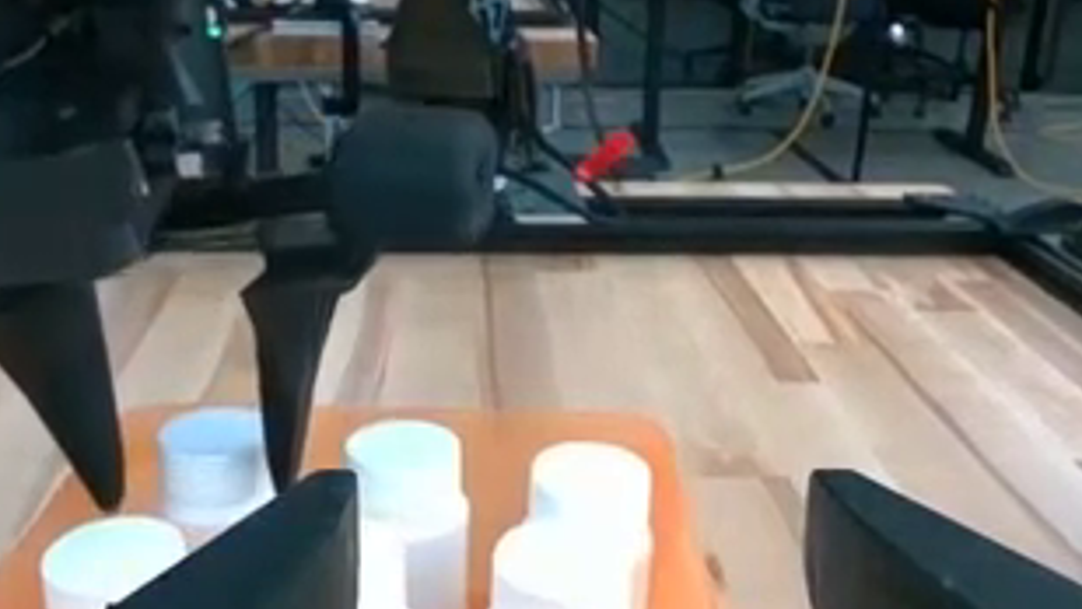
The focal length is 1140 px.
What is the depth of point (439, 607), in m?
0.304
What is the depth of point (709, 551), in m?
0.441
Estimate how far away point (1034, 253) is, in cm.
75.5
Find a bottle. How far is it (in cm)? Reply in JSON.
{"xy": [106, 554], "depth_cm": 29.1}
